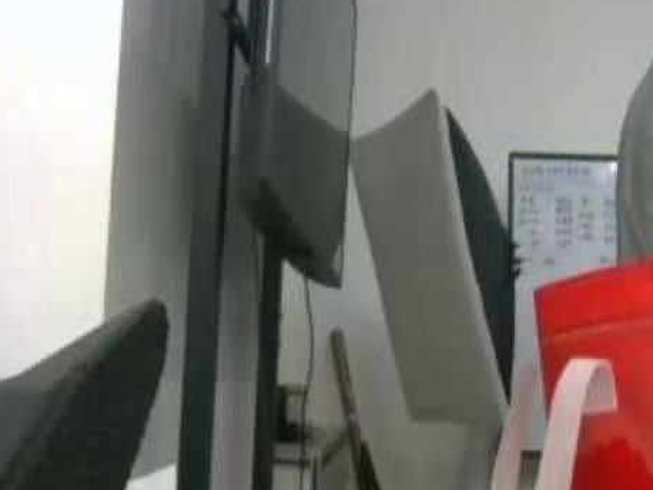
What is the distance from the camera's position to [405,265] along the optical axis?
2.003m

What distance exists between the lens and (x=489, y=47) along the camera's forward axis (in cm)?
327.0

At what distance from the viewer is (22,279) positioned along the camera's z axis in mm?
940

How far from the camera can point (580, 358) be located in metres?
0.368

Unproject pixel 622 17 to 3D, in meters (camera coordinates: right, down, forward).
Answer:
(1.400, -0.803, 3.183)

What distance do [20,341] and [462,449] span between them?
244.8cm

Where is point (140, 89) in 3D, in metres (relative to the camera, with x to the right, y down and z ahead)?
(-0.261, -0.165, 1.041)

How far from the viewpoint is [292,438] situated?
84.66 inches

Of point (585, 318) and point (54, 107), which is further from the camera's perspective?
point (54, 107)

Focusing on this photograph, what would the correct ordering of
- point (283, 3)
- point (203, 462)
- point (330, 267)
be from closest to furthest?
point (283, 3), point (203, 462), point (330, 267)

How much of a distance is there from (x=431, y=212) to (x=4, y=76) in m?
1.132

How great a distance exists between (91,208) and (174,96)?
0.277 metres

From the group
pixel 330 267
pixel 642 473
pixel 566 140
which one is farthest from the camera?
pixel 566 140

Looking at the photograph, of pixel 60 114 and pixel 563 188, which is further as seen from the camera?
pixel 563 188

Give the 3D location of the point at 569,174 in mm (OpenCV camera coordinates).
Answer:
(1002, -216, 2757)

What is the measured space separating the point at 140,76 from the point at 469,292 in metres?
1.024

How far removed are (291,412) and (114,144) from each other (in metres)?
1.376

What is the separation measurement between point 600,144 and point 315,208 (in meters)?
2.305

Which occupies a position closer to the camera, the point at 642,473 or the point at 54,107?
the point at 642,473

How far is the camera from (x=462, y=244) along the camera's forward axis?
5.819 feet

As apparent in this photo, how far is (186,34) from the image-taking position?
1214 mm

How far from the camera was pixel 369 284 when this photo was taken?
320.4 centimetres

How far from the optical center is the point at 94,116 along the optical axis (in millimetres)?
957
